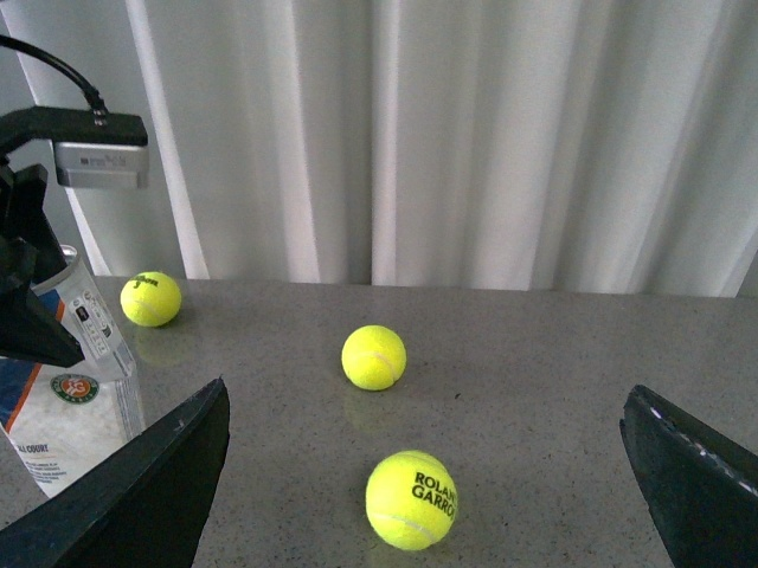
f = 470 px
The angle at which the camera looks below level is 28°.
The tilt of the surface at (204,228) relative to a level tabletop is 84°.
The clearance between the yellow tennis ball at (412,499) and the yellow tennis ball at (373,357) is 128 millimetres.
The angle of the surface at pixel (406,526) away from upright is 20°.
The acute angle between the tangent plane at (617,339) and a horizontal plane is 0°.
